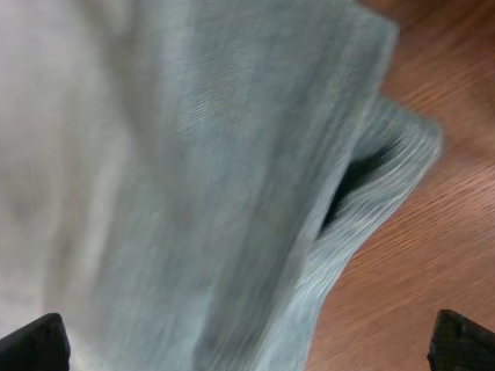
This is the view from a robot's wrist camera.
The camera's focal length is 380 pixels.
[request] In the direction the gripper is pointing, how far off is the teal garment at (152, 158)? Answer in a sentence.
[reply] The forward offset of the teal garment at (152, 158) from the gripper's fingertips along the approach axis is 0.047 m.
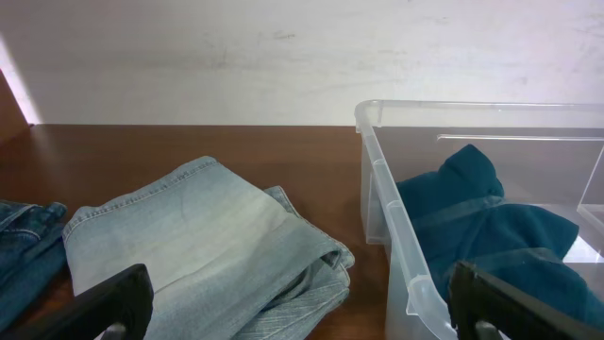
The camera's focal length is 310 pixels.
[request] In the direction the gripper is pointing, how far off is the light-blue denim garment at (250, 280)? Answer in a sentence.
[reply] The forward offset of the light-blue denim garment at (250, 280) from the gripper's fingertips along the approach axis is 0.111 m.
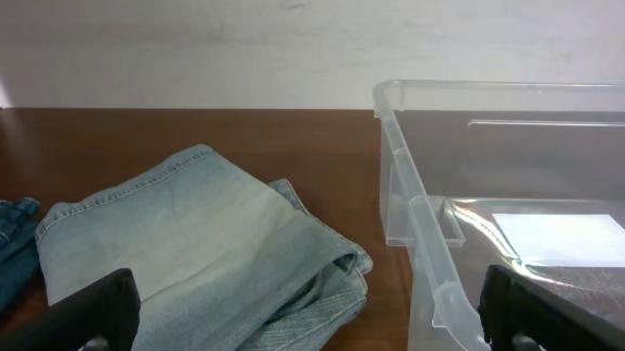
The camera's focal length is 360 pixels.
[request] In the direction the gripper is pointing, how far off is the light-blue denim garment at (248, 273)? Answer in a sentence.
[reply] The forward offset of the light-blue denim garment at (248, 273) from the gripper's fingertips along the approach axis is 0.130 m.
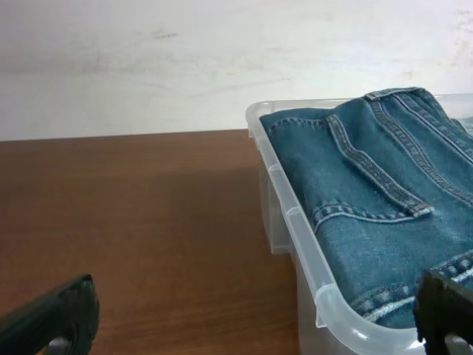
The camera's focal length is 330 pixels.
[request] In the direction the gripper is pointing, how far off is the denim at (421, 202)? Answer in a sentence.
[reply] The forward offset of the denim at (421, 202) from the gripper's fingertips along the approach axis is 0.113 m.
